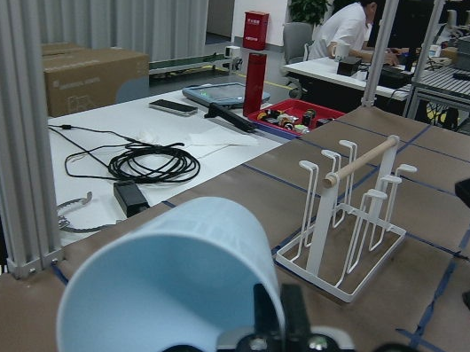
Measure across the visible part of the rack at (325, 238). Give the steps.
True size ~ 20.5 cm
Opposite edges: (328, 292), (363, 155)
Size in the image = sqrt((363 - 328)**2 + (292 - 155)**2) = 141 px
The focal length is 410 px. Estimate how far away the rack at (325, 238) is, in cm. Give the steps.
Distance from the camera = focal length * true size / size in the image = 410 * 20.5 / 141 = 59.6 cm
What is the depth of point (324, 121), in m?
1.419
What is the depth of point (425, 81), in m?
1.949
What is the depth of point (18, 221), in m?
0.514
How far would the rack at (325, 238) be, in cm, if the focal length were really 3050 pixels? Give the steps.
Distance from the camera = focal length * true size / size in the image = 3050 * 20.5 / 141 = 443.4 cm
